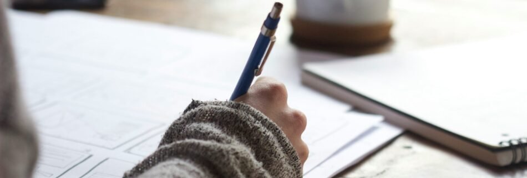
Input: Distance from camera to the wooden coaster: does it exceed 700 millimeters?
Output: Yes.
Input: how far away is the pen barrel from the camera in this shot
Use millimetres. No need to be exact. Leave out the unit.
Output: 694
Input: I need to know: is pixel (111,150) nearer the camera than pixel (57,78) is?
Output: Yes.
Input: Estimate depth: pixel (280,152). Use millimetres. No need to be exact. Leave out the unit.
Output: 646
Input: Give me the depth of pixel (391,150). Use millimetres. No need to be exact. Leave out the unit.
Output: 773
